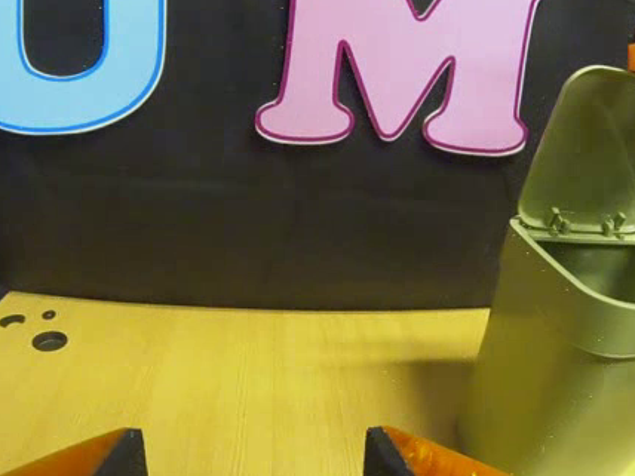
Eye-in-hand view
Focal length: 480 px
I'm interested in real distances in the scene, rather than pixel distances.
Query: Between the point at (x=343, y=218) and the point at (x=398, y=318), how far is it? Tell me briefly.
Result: Around 22.9 centimetres, point to point.
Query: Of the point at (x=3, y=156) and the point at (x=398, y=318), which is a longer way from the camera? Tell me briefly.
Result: The point at (x=398, y=318).
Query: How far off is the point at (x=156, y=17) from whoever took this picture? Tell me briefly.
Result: Somewhere near 44.7 centimetres.
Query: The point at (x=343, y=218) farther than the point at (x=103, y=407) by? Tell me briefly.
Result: Close to 14.3 centimetres.
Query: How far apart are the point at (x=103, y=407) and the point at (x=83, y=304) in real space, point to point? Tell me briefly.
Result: Around 25.7 centimetres.
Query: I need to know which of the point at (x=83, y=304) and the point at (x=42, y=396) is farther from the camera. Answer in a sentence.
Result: The point at (x=83, y=304) is farther.
